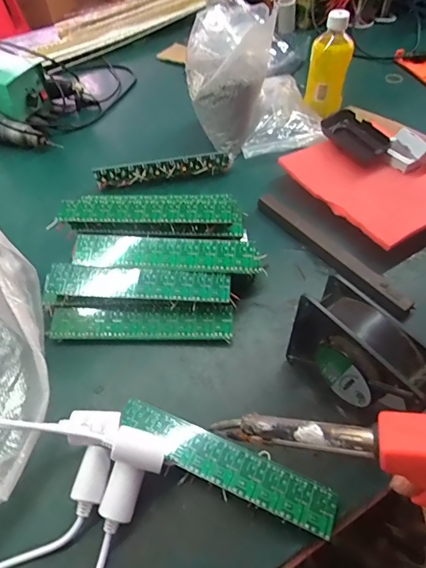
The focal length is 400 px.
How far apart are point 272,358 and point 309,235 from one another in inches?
6.72

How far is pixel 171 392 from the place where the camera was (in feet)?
1.332

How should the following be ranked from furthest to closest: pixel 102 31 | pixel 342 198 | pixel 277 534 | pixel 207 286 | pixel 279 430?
1. pixel 102 31
2. pixel 342 198
3. pixel 207 286
4. pixel 277 534
5. pixel 279 430

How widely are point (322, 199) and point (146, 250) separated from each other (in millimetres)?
246

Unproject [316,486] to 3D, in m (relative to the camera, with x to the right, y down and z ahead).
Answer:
(0.087, 0.171, 0.340)

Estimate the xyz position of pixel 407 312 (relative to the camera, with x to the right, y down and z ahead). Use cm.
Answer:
(21.3, 3.1, 43.9)

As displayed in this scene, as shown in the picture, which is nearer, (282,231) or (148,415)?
(148,415)

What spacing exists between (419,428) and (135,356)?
11.36 inches

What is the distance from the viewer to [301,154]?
0.574 meters

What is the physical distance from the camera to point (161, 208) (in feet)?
1.523

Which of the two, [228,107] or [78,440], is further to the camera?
[228,107]

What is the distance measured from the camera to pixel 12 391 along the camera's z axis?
1.322 ft

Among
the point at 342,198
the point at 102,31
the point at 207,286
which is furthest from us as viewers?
the point at 102,31

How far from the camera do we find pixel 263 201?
54.7 cm

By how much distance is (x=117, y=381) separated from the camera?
16.32 inches

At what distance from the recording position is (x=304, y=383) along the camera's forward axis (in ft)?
1.330

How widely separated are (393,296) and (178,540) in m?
0.321

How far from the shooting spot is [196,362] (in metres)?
0.425

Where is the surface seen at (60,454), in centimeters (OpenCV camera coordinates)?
(-14.0, 15.7, 36.3)

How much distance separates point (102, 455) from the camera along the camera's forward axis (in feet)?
1.118

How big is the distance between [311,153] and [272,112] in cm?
11.2

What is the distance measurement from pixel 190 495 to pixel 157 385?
0.107 metres

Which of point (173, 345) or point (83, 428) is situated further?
point (173, 345)
